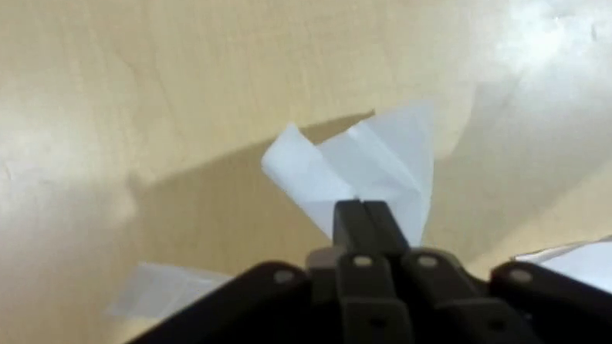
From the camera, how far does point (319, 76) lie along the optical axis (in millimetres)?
394

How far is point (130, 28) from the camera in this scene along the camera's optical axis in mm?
392

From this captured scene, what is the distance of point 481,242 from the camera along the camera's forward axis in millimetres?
404

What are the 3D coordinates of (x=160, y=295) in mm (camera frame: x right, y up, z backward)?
(-106, -91, -405)

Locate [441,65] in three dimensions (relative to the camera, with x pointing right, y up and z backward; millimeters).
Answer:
(90, 72, -393)

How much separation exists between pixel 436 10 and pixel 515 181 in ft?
0.421

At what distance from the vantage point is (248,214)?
403 millimetres

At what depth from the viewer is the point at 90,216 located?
40.4 cm

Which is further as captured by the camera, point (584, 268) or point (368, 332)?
point (584, 268)

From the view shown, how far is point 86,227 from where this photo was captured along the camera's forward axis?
1.329ft

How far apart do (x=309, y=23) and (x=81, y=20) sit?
0.160 metres

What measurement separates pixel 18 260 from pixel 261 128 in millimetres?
207

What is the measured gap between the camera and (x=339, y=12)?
0.390m

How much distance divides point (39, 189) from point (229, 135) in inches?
5.78

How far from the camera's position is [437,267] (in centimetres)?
12.9

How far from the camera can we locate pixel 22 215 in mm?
405

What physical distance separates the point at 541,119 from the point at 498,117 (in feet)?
0.092

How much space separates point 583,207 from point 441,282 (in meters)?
0.321

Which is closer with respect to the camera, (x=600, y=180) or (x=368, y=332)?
(x=368, y=332)

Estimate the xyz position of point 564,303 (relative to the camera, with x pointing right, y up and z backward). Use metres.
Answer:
(0.051, -0.026, -0.115)

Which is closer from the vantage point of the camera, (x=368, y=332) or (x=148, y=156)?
(x=368, y=332)
